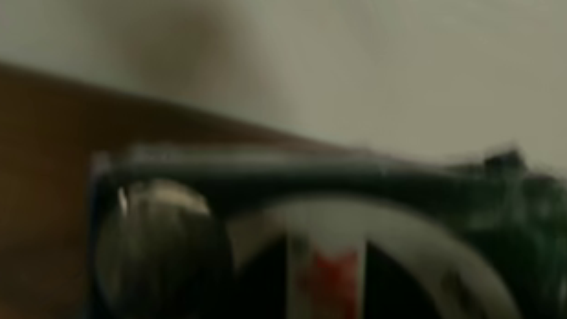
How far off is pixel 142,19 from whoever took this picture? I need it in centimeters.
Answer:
Estimated at 28.4 cm.
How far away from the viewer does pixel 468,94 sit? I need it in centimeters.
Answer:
34.3 cm or so.
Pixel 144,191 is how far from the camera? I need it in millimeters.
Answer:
Estimated at 68 mm.
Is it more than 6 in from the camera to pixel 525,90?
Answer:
Yes
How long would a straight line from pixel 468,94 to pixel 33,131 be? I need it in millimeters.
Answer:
I'd say 239 mm.
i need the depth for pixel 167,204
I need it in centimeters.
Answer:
Estimated at 6.7 cm.
